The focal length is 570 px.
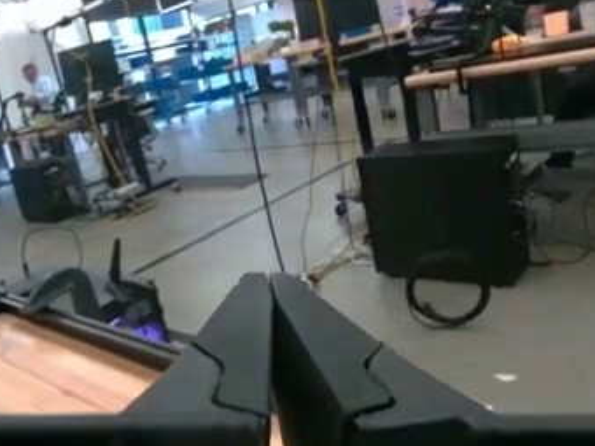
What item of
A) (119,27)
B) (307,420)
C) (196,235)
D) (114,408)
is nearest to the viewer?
(307,420)

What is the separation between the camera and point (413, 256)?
259.8 cm

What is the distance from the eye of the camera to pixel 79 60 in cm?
458.1

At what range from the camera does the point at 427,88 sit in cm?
285.4

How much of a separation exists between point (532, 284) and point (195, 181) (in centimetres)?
332.0

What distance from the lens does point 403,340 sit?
2.217 m

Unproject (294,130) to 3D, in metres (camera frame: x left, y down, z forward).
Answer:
(0.044, -0.923, 5.685)

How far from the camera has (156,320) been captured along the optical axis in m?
1.300

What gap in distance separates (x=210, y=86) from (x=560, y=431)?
5933 millimetres

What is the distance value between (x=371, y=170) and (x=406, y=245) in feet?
1.202

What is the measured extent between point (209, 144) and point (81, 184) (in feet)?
4.490

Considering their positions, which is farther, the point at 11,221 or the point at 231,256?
the point at 11,221

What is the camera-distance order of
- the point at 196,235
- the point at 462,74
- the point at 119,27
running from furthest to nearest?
1. the point at 119,27
2. the point at 196,235
3. the point at 462,74

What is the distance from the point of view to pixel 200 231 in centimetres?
387.2

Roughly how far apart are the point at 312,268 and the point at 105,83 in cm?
285.3

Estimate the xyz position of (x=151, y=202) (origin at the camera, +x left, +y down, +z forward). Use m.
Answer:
(1.308, -0.186, 4.957)

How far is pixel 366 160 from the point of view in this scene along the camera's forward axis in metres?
2.565

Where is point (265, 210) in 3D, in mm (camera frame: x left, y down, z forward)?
(247, -90, 4134)

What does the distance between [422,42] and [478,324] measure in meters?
1.543

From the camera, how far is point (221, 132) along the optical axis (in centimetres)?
573.1

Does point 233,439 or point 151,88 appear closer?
point 233,439

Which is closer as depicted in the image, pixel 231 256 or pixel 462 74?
pixel 462 74

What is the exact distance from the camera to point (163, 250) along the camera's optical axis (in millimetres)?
3588
